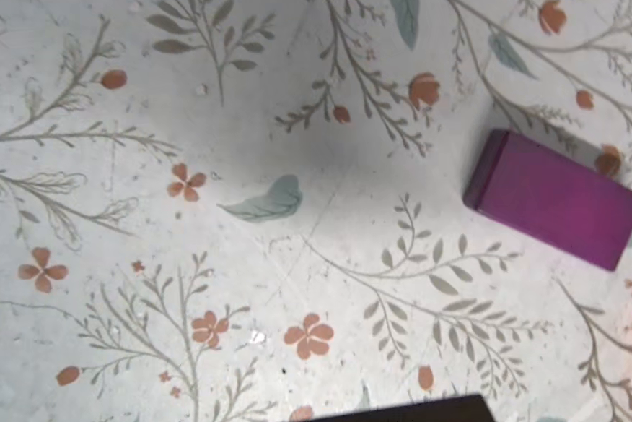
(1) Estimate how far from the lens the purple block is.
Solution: Depth: 16.9 centimetres.
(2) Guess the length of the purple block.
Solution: My estimate is 6.1 centimetres.
